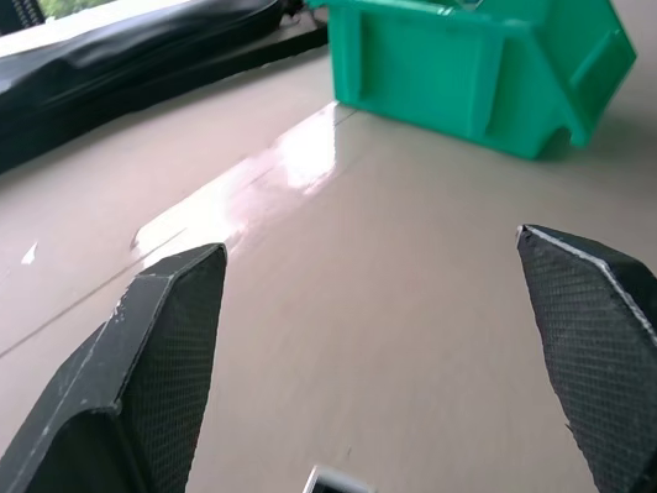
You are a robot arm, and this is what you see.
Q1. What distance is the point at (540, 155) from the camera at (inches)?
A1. 11.4 inches

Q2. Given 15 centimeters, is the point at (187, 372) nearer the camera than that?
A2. yes

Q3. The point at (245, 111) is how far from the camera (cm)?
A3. 36.5 centimeters

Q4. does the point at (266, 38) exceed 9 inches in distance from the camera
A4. yes

